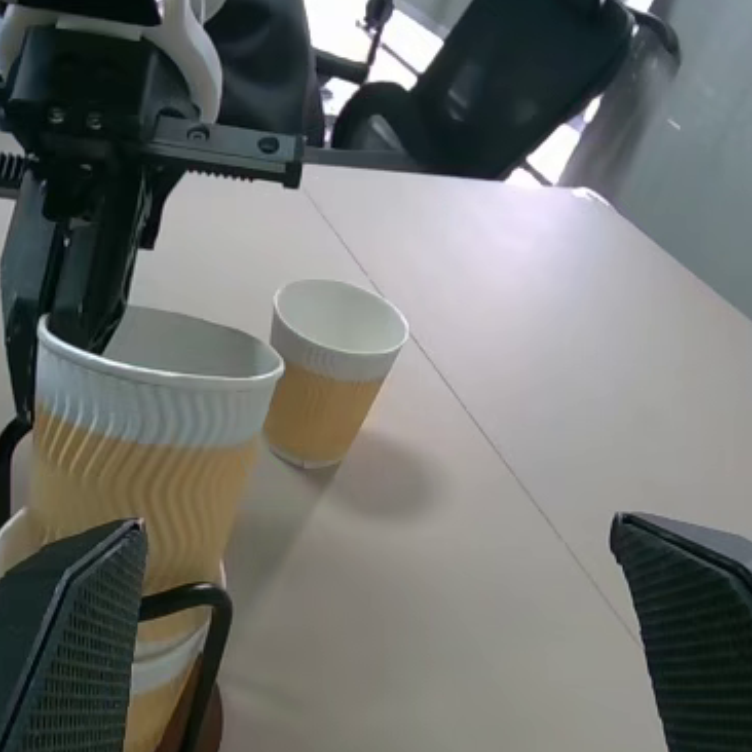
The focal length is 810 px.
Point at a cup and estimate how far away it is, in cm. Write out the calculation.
Pixel: (309, 411)
Endpoints: (331, 465), (343, 284)
Size in pixels = √((343 - 331)² + (465 - 284)²) = 181 px
True size ≈ 9.8 cm
Depth = focal length × true size / size in pixels = 810 × 9.8 / 181 = 43.9 cm
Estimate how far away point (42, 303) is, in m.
0.227
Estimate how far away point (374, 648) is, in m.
0.362
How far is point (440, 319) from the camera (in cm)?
61.2
